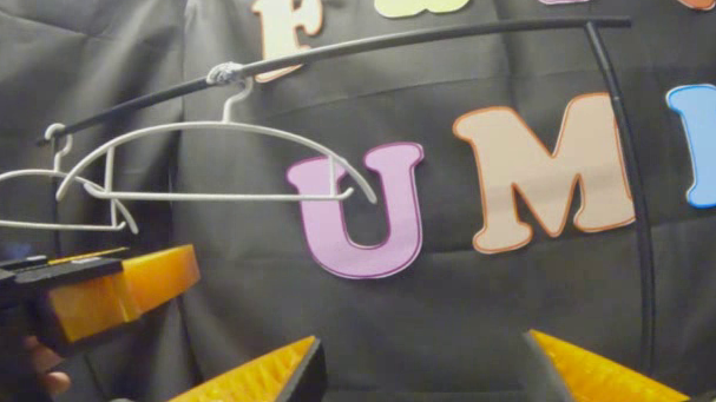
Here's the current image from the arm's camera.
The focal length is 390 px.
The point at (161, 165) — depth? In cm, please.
85.2
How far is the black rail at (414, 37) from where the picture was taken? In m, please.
0.392
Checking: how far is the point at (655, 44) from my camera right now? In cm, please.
56.1
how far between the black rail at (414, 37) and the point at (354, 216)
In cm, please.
45.2
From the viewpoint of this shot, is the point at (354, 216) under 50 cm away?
No
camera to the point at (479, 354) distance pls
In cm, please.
66.1
